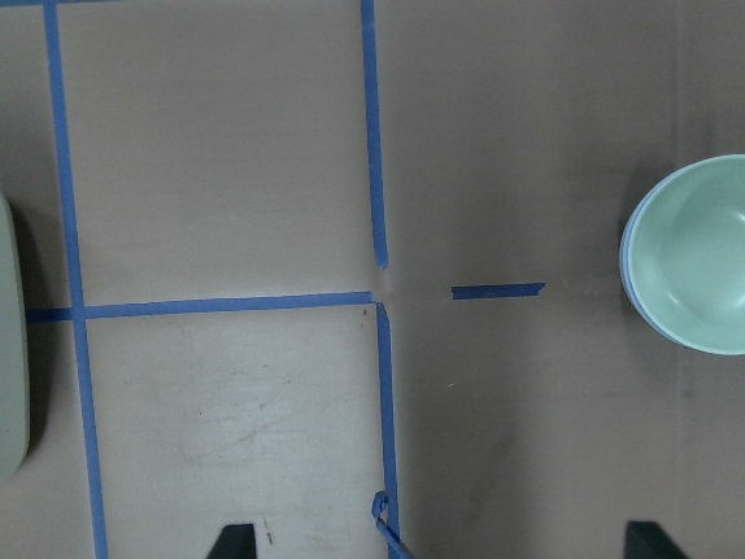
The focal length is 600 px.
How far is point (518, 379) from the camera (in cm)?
48.6
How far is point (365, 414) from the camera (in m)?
0.486
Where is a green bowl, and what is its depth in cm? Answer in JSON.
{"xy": [714, 243], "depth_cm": 47.0}
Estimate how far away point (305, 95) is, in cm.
46.3
